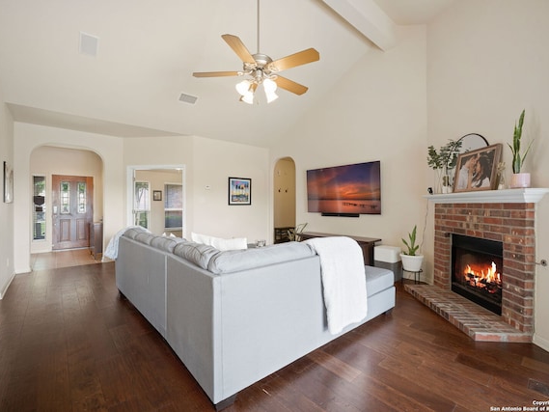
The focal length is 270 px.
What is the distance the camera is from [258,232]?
268 inches

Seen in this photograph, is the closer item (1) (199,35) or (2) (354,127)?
(1) (199,35)

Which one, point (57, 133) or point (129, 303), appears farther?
point (57, 133)

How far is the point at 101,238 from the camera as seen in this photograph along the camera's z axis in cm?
565

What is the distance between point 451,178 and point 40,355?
470 centimetres

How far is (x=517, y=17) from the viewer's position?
2712mm

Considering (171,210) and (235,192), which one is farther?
(171,210)

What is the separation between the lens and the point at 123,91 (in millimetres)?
4066

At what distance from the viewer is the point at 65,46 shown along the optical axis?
320 cm

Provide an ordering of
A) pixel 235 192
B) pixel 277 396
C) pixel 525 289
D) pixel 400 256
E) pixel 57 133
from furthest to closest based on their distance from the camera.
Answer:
pixel 235 192
pixel 57 133
pixel 400 256
pixel 525 289
pixel 277 396

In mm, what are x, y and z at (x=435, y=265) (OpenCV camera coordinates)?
(2188, 816, 3737)

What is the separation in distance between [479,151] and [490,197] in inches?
25.7

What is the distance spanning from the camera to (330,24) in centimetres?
412

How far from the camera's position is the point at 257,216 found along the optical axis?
22.3 ft

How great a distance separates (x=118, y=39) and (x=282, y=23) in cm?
222

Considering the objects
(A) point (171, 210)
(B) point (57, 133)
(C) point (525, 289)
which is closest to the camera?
(C) point (525, 289)

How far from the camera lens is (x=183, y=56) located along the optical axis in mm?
3821

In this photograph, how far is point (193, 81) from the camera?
14.2 feet

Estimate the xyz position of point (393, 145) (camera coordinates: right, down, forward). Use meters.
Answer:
(1.94, -1.00, 4.47)

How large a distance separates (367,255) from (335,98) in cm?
308

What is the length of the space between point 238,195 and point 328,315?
184 inches

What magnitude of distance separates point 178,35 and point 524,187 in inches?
164

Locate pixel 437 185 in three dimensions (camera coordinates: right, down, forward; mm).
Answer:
(2300, -287, 3882)
